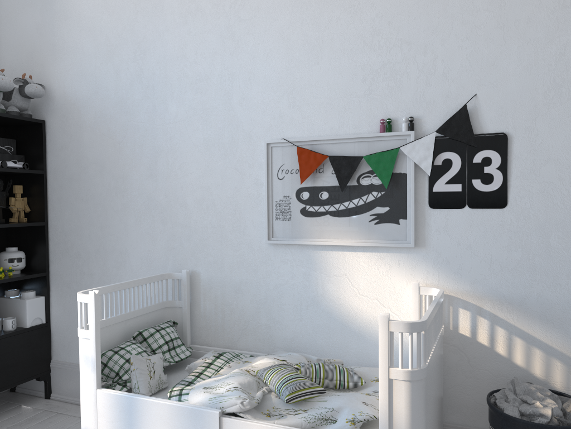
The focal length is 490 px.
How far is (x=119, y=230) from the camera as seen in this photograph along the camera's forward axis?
2.77 metres

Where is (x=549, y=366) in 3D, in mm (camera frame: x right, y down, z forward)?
(1037, 581, 1942)

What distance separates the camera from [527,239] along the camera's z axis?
6.42 feet

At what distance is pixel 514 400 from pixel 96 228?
2256 millimetres

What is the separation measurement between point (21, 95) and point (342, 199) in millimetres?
1955

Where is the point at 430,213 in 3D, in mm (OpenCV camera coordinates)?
(617, -23, 2100)

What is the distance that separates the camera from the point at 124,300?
2.29 meters

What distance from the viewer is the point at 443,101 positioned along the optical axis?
206cm

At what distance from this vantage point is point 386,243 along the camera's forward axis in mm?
2158

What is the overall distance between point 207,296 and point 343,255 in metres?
0.77

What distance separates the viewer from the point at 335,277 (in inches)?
89.6

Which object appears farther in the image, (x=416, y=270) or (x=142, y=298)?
(x=142, y=298)

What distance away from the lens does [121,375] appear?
2049 millimetres

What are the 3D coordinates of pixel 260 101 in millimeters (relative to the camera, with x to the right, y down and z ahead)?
(-123, -567, 2396)

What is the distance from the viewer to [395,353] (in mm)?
2181

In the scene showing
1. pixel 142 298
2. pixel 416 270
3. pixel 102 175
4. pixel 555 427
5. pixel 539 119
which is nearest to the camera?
pixel 555 427

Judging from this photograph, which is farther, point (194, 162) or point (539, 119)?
point (194, 162)

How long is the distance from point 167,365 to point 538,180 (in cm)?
176

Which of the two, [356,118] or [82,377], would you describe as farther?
[356,118]

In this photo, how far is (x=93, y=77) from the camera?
280cm

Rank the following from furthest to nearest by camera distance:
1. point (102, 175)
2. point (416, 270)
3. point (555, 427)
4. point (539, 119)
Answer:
1. point (102, 175)
2. point (416, 270)
3. point (539, 119)
4. point (555, 427)

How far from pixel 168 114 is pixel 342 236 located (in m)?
1.14

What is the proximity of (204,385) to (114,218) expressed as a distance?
1.26 metres
